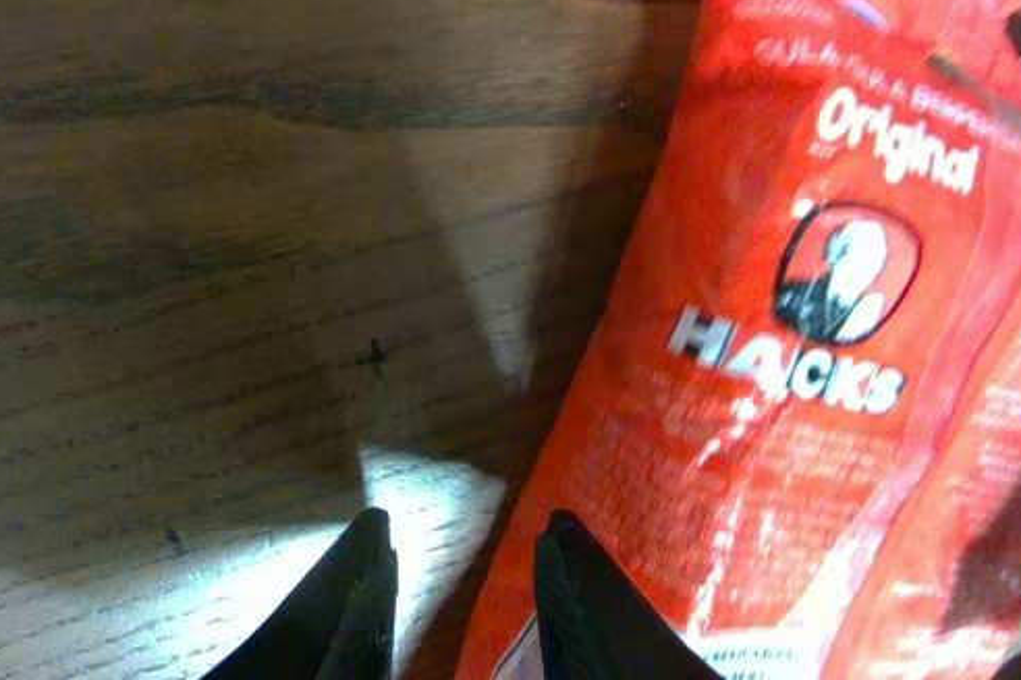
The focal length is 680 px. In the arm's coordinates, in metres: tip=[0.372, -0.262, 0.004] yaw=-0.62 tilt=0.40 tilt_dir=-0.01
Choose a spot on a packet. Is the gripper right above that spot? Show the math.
Packet: pixel (831, 452)
Spot straight below the gripper: (429, 506)
Offset right in the picture ≈ 0.048 m
Offset up in the picture ≈ 0.016 m
Picture right, in the arm's axes = (cos(yaw), sin(yaw)) = (cos(-0.62), sin(-0.62)) = (0.814, -0.581)
Picture up, in the arm's axes = (-sin(yaw), cos(yaw)) = (0.581, 0.814)
Move = offset right * picture right + offset up * picture up = 0.048 * (0.814, -0.581) + 0.016 * (0.581, 0.814) = (0.048, -0.015) m
Goal = tip + move = (0.372, -0.262) + (0.048, -0.015) = (0.420, -0.277) m
Distance to move = sqrt(0.048^2 + (-0.015)^2) = 0.050 m
Lined up (within 0.02 m)? 0.050 >= 0.02, so no
